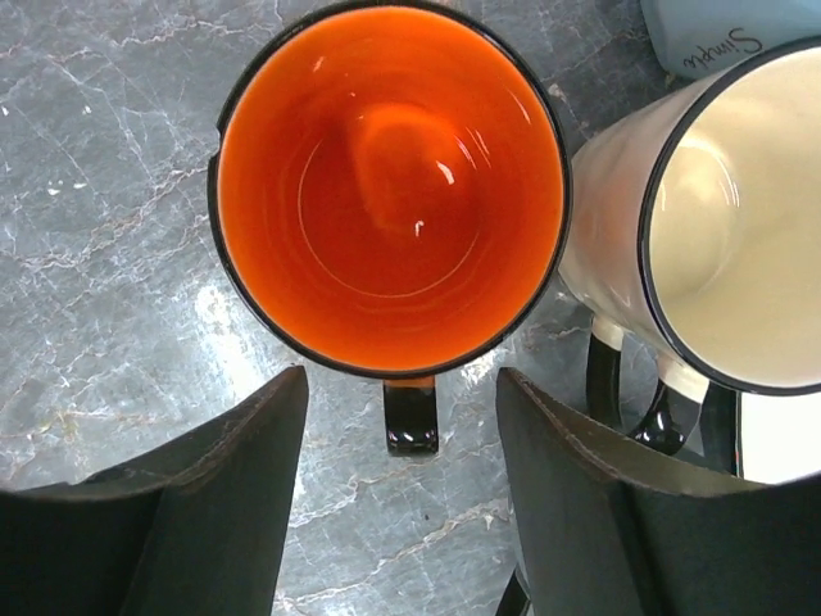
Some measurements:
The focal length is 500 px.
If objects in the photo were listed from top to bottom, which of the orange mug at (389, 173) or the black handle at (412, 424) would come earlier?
The orange mug.
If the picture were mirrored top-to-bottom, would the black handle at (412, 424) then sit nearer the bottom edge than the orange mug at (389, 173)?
No.
